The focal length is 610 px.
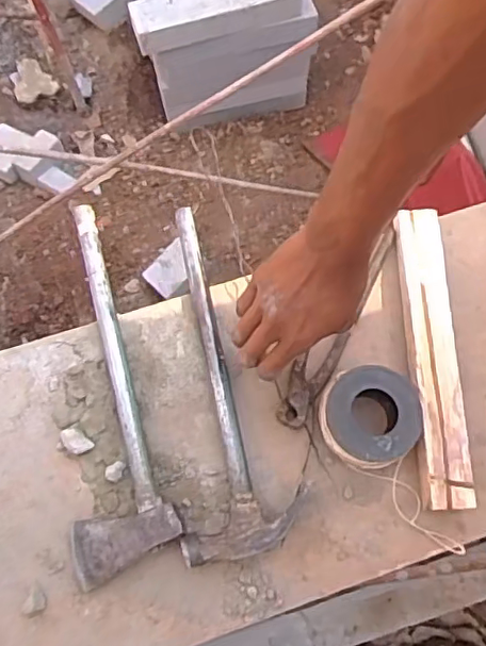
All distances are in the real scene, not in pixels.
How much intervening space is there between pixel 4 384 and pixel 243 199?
1.853m

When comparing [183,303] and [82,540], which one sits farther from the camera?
[183,303]

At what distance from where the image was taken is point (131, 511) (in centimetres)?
54.6

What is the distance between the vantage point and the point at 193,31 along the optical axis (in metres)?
2.105

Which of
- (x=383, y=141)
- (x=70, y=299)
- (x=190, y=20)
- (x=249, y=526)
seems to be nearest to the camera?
(x=383, y=141)

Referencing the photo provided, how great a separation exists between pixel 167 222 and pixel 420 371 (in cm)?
193.7

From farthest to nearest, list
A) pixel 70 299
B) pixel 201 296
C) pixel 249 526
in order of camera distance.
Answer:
1. pixel 70 299
2. pixel 201 296
3. pixel 249 526

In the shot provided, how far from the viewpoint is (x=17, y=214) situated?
101.72 inches

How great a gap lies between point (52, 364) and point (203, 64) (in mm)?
1923

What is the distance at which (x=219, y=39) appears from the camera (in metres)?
2.172

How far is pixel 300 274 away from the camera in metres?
0.483

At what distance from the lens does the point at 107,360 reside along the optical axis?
1.881 feet

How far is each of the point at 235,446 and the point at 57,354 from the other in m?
0.196

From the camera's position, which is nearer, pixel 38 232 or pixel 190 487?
pixel 190 487

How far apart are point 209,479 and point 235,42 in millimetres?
2026

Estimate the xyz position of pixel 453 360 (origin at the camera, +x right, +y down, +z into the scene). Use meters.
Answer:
(0.199, 0.035, 0.579)

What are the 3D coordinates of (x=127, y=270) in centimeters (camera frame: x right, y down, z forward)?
(-43.6, -19.7, 229.3)

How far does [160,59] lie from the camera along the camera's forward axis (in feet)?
7.017

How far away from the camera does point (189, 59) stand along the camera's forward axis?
7.173 feet

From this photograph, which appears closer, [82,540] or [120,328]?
[82,540]

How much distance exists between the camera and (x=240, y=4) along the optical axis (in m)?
2.086

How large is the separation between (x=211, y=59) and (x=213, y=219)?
0.593 m

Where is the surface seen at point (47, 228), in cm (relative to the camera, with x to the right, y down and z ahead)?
(-76.6, -37.2, 237.2)
